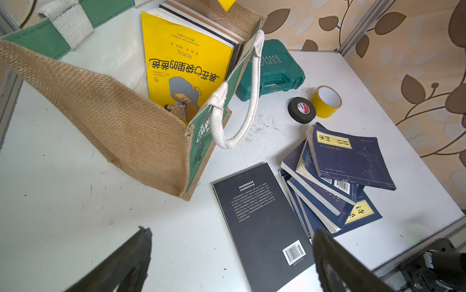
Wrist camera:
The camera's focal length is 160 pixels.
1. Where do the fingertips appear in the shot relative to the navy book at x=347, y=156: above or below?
In the shot, the fingertips are below the navy book at x=347, y=156.
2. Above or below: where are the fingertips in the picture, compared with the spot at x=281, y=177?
The fingertips appear below the spot at x=281, y=177 in the picture.
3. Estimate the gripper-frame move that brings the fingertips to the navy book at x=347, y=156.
The gripper should go 0.274 m to the right, 0.109 m down and 0.272 m forward.
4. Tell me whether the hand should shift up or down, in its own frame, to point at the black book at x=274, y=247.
It's down.
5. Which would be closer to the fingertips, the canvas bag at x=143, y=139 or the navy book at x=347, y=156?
Pretty sure it's the canvas bag.
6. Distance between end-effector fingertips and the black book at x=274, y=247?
Around 0.277 m to the black book at x=274, y=247.
